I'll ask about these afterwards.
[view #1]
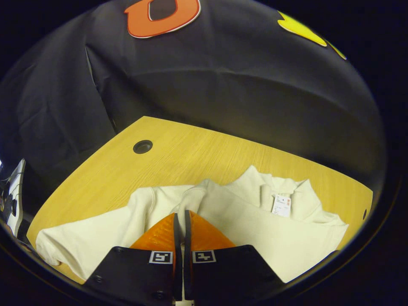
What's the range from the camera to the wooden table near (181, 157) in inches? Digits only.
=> 12.3
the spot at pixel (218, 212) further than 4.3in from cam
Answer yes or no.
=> Yes.
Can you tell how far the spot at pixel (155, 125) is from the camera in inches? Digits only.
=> 16.7
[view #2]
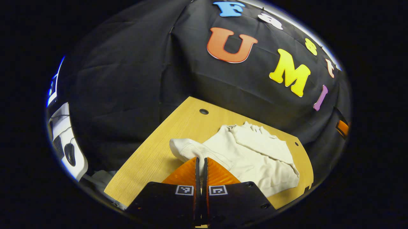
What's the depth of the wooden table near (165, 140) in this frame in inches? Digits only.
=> 12.4
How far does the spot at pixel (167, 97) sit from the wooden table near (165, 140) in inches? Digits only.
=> 20.3
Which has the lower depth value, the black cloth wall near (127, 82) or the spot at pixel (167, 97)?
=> black cloth wall near (127, 82)
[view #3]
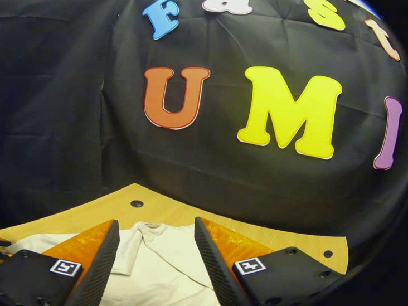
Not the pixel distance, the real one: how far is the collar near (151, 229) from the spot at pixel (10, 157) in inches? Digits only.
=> 36.1
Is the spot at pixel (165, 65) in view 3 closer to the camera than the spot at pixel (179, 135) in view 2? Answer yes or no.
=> No.
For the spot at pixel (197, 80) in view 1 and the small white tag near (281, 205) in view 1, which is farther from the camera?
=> spot at pixel (197, 80) in view 1
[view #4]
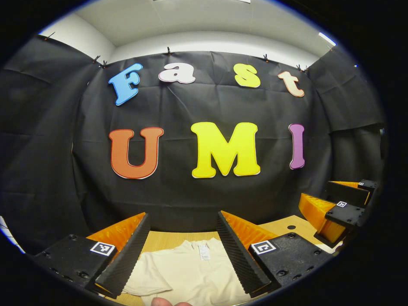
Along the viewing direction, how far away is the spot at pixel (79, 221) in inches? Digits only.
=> 18.5
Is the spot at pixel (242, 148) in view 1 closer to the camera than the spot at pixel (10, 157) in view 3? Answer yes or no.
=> Yes.
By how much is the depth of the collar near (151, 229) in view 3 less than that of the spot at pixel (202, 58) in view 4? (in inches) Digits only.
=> 8.4
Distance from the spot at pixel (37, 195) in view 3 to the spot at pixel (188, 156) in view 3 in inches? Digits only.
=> 37.6
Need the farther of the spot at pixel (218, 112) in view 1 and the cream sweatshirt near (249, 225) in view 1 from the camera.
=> spot at pixel (218, 112) in view 1
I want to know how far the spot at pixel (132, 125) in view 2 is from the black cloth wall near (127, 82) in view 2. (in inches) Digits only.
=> 13.9
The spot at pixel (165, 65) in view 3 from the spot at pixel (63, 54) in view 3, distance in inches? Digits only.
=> 23.0
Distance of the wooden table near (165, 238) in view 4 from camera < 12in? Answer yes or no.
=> No.
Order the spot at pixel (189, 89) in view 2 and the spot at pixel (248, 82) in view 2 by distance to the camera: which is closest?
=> spot at pixel (248, 82) in view 2
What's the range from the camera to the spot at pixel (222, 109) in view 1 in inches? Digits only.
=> 13.5
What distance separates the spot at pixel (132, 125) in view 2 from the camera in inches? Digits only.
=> 24.2
